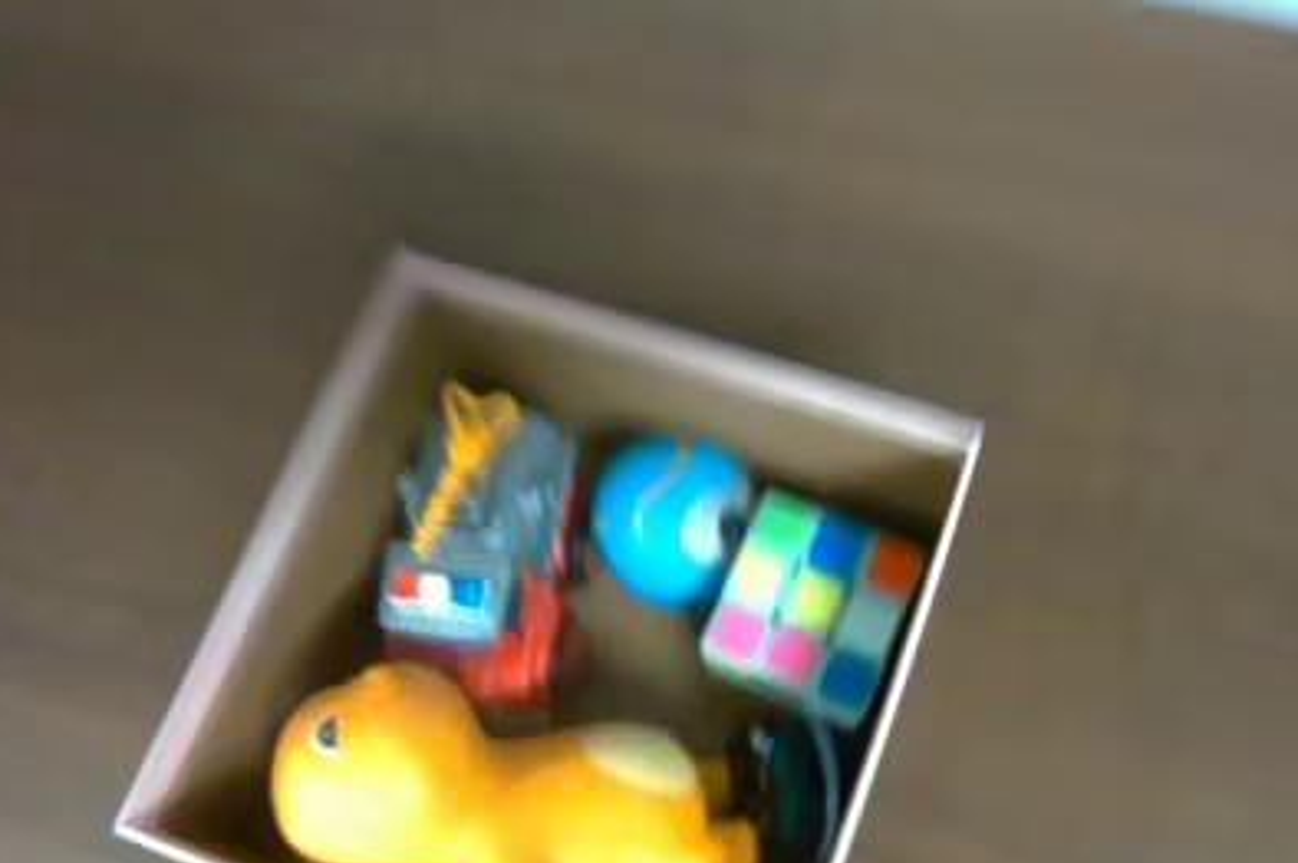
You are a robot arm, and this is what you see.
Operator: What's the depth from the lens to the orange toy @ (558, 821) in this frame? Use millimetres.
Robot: 307 millimetres
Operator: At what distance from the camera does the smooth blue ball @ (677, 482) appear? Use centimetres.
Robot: 35.0 centimetres
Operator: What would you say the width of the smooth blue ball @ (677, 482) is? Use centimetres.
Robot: 4.5 centimetres
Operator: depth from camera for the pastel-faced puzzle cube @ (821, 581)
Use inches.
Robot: 13.4 inches
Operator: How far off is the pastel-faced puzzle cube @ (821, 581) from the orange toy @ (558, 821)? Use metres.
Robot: 0.109 metres
